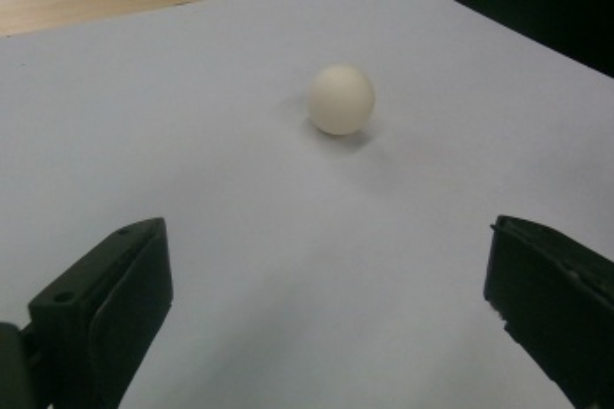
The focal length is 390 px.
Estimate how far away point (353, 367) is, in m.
0.149
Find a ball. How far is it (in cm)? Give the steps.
Location: (342, 100)
Endpoints: (340, 64), (340, 135)
Size in the image = 135 − 64 = 71 px
True size ≈ 3.9 cm
Distance = focal length × true size / size in the image = 390 × 3.9 / 71 = 21.4 cm
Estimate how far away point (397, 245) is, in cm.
19.1
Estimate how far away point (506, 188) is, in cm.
23.2
